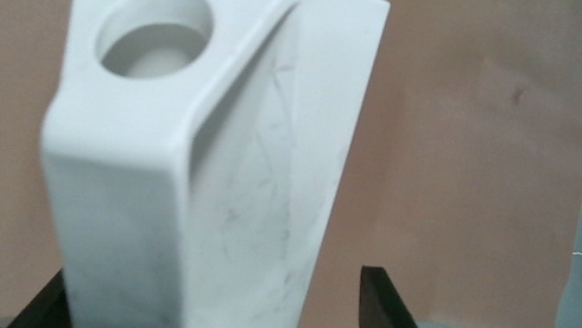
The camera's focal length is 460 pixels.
Along the tool's up/down axis, how far is the cup at (215, 163) from the gripper's pointing line? Report lengths in centimetres. No need to be exact. Answer in JSON. Use signs: + is up.
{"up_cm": 6}

